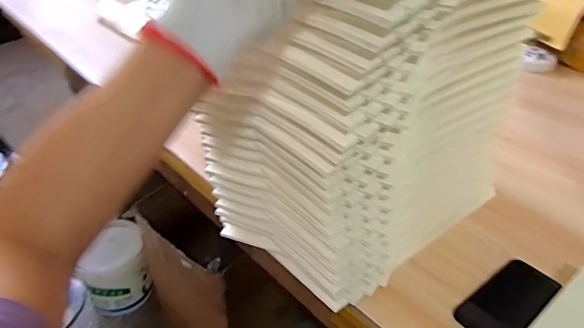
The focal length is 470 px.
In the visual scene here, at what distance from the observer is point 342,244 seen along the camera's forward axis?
1.818 feet

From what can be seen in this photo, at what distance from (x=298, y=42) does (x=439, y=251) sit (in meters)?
0.397

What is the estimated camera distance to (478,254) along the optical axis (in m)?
0.683

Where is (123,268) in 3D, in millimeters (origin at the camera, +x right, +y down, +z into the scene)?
(-515, 319, 1428)

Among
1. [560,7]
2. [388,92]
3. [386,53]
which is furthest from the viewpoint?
[560,7]

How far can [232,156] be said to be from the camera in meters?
0.619

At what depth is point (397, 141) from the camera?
0.506 metres

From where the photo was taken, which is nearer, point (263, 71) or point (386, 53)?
point (386, 53)

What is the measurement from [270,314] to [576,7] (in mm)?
1078

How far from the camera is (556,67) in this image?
3.777 ft

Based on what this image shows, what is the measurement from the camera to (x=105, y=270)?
4.656ft

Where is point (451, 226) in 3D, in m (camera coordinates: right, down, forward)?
(0.253, 0.098, 0.739)

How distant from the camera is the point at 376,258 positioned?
0.592 metres

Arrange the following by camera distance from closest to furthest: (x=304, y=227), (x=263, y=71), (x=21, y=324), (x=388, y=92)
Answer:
(x=21, y=324) → (x=388, y=92) → (x=263, y=71) → (x=304, y=227)

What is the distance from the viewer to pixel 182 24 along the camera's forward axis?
304 mm

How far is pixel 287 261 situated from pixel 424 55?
340 millimetres

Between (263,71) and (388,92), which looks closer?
(388,92)

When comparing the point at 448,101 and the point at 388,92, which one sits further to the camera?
the point at 448,101

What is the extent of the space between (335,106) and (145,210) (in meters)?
0.966

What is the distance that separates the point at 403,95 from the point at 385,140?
57 mm

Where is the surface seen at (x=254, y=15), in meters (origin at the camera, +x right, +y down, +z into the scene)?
(-0.026, -0.103, 0.329)

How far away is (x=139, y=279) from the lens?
1.502 m

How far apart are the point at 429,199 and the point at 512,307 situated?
192 mm
